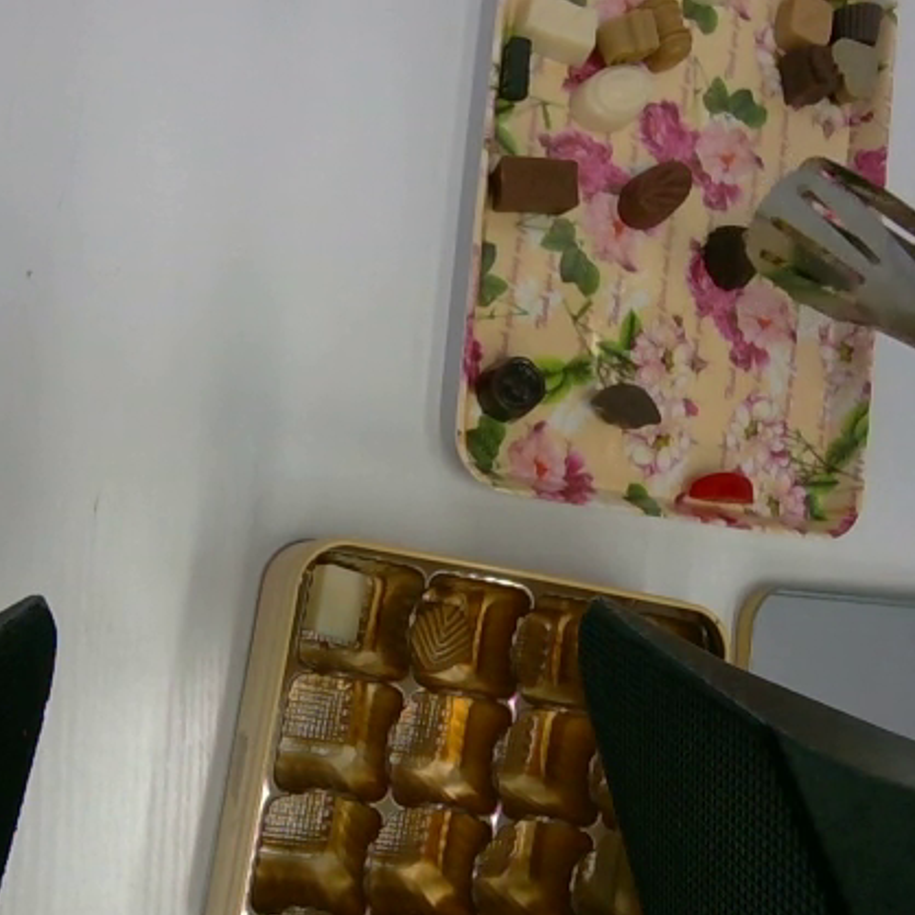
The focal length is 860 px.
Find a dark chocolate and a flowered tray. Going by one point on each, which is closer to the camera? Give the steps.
Dark chocolate: at (511, 386), depth ~ 36.1 cm
Flowered tray: at (758, 384), depth ~ 40.9 cm
Depths: 36.1 < 40.9
Answer: dark chocolate
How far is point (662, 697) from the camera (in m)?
0.114
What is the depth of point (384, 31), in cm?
36.7
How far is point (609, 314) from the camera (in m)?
0.388
